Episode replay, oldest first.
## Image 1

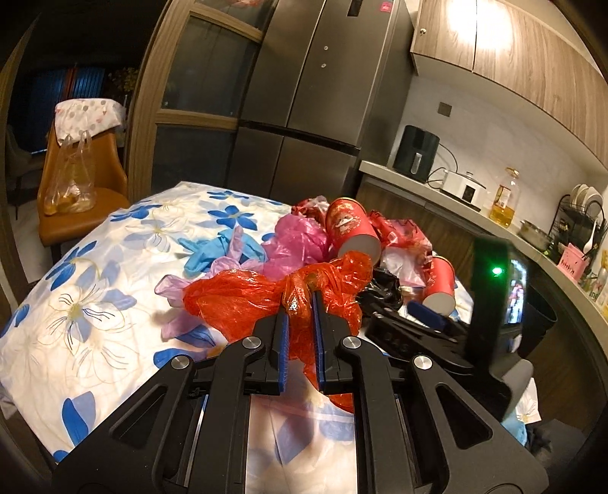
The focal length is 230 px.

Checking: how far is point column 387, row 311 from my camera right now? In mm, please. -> 169 millimetres
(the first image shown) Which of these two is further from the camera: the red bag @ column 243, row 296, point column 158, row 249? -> point column 158, row 249
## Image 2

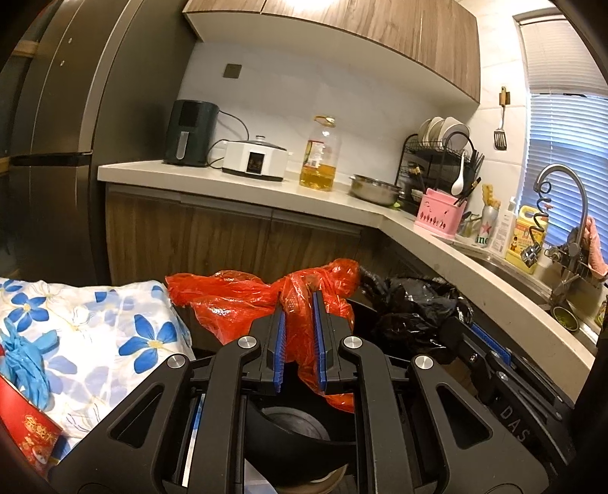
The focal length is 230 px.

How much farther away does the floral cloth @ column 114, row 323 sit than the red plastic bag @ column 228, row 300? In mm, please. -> 106 millimetres
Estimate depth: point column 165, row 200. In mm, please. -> 629 millimetres
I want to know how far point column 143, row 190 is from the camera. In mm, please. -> 606 millimetres
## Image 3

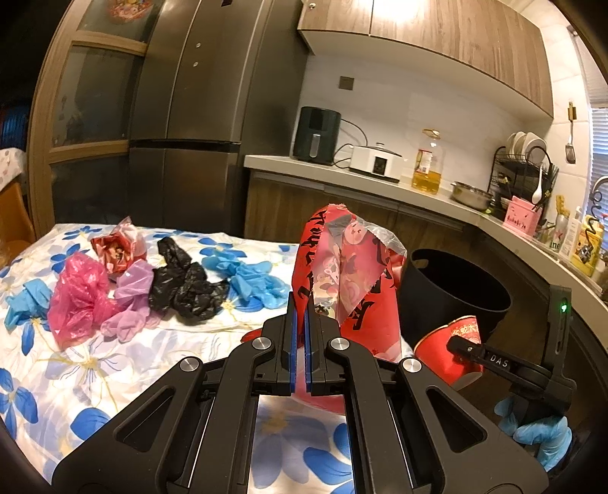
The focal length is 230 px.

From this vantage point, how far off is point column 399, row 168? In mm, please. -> 1038 millimetres
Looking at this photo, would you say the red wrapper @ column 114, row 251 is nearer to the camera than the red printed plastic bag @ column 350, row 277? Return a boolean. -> false
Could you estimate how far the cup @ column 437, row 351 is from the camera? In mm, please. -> 227 millimetres
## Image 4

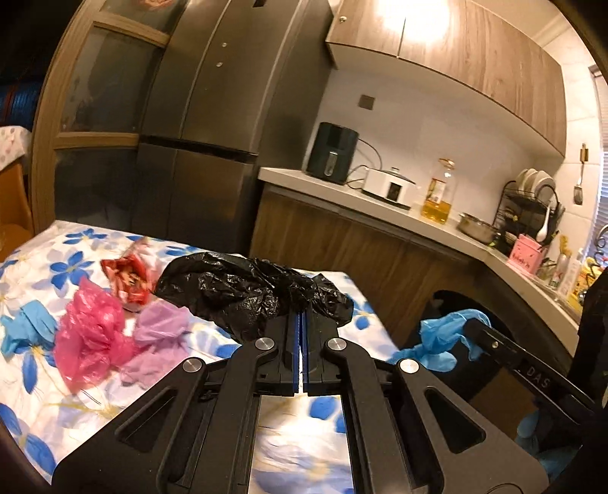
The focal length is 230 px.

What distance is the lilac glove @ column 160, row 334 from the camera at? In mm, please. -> 186 millimetres
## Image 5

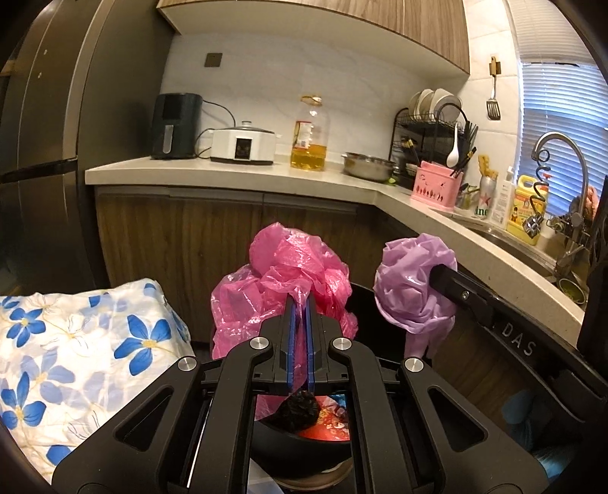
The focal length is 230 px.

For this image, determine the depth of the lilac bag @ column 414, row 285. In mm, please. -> 148 millimetres
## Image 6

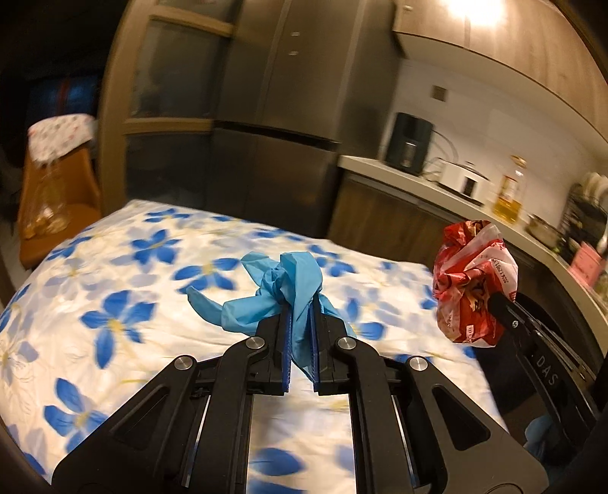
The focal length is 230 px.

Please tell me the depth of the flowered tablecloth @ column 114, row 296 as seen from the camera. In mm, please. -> 212 millimetres
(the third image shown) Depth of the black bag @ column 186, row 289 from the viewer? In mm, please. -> 239 millimetres
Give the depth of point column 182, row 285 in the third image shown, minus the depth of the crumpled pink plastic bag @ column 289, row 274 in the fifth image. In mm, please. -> 116 millimetres
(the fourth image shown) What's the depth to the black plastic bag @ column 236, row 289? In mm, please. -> 130 millimetres
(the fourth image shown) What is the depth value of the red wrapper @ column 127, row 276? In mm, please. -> 229 millimetres
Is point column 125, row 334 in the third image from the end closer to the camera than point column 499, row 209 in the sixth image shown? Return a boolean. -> true
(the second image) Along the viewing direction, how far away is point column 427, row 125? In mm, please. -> 948 millimetres
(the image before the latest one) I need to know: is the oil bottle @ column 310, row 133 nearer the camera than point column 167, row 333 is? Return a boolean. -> false
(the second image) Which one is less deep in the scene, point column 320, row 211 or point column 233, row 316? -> point column 233, row 316
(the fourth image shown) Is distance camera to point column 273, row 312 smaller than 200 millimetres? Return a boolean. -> true
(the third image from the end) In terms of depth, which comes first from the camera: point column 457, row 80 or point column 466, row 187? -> point column 457, row 80
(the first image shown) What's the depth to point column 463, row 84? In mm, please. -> 907 millimetres
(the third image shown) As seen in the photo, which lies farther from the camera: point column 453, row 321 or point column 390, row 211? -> point column 390, row 211
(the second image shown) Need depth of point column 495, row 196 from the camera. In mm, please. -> 758 millimetres
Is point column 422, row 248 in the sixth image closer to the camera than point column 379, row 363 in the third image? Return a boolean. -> false
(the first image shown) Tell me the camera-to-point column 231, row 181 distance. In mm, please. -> 1295 millimetres
